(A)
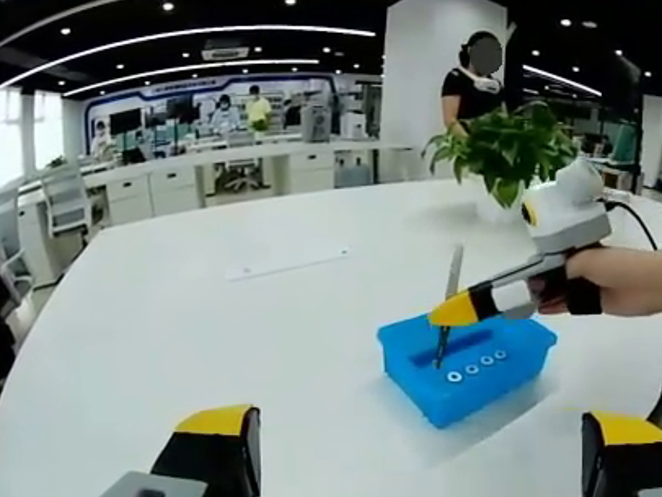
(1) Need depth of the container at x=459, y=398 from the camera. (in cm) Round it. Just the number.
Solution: 27
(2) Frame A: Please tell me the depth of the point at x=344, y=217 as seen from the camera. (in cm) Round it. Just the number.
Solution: 92
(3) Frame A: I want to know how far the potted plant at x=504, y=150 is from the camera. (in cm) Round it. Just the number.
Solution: 68
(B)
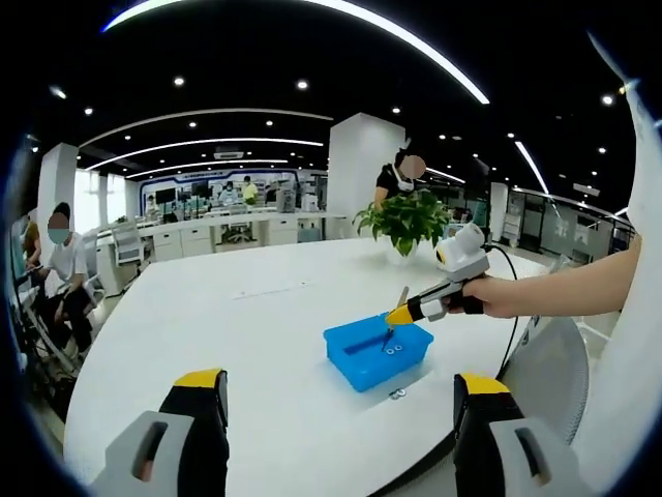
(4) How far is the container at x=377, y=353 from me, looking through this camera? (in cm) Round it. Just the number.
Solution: 39
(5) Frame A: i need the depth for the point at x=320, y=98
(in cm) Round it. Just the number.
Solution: 549
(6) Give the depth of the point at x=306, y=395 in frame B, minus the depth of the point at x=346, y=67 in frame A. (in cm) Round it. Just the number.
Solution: -503
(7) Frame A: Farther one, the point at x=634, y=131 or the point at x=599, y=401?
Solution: point at x=634, y=131
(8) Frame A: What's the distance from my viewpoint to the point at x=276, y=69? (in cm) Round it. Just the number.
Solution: 535
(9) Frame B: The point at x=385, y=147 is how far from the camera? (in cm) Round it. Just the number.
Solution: 303
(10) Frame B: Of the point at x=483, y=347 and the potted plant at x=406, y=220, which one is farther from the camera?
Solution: potted plant at x=406, y=220
